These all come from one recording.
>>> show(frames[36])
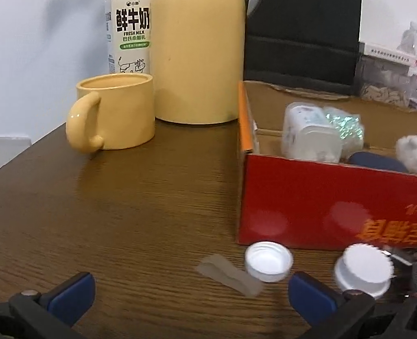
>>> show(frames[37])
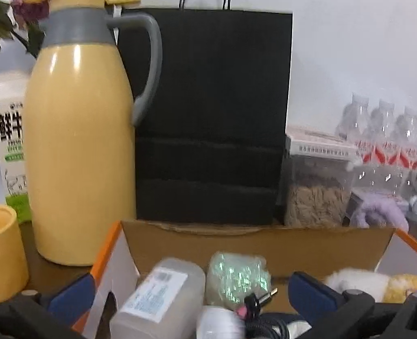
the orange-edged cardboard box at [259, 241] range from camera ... 0.307m
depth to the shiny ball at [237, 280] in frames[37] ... 0.243m
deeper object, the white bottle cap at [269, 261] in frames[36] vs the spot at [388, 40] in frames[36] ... the spot at [388, 40] in frames[36]
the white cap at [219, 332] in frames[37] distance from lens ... 0.183m
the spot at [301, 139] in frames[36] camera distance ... 0.253m
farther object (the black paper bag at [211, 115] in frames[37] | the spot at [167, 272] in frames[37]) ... the black paper bag at [211, 115] in frames[37]
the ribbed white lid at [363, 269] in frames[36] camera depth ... 0.167m
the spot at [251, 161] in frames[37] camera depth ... 0.442m
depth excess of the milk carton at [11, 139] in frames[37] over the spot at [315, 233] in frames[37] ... 0.063m
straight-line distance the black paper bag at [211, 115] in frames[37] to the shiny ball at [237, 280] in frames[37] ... 0.258m
